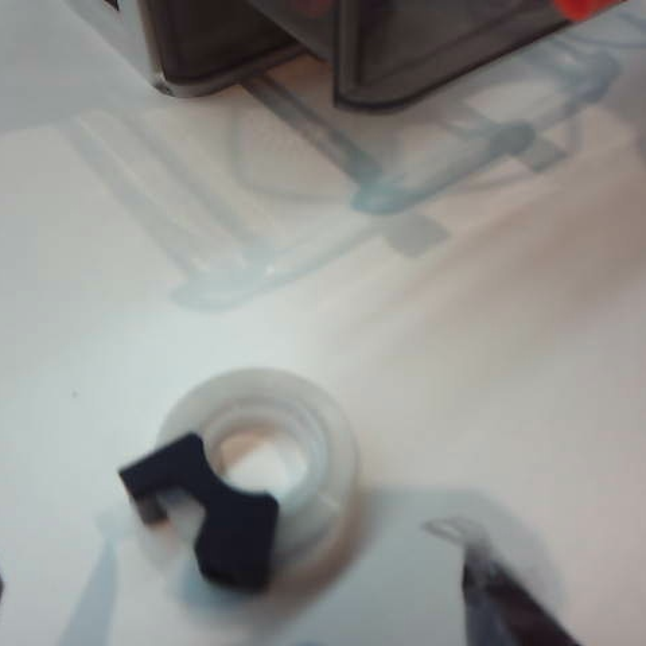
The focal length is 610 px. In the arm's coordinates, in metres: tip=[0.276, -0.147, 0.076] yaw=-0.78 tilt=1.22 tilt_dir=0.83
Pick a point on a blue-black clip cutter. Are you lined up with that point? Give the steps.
Blue-black clip cutter: pixel (236, 536)
Where the gripper would land, going straight down: below the picture
Offset right in the picture ~ -0.006 m
Offset up in the picture ~ 0.018 m
Picture right, in the arm's axes = (cos(yaw), sin(yaw)) = (cos(-0.78), sin(-0.78)) = (0.711, -0.703)
Picture up, in the arm's axes = (-sin(yaw), cos(yaw)) = (0.703, 0.711)
Move = offset right * picture right + offset up * picture up = -0.006 * (0.711, -0.703) + 0.018 * (0.703, 0.711) = (0.008, 0.017) m
New position = tip + move = (0.276, -0.147) + (0.008, 0.017) = (0.284, -0.130) m
Distance to move = sqrt(0.008**2 + 0.017**2) = 0.019 m
Lined up (within 0.02 m)? 0.019 < 0.02, so yes
